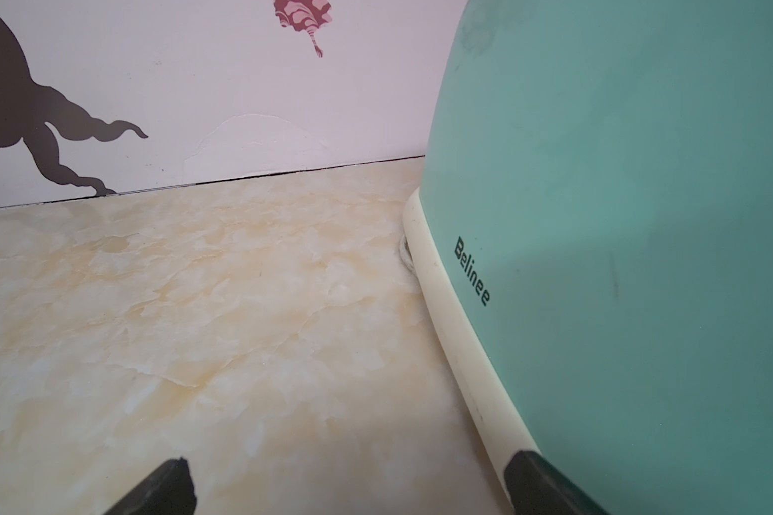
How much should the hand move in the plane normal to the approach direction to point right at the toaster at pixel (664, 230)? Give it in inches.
3.3 in to the right, 2.3 in up
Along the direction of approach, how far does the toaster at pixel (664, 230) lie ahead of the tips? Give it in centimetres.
2.5 cm
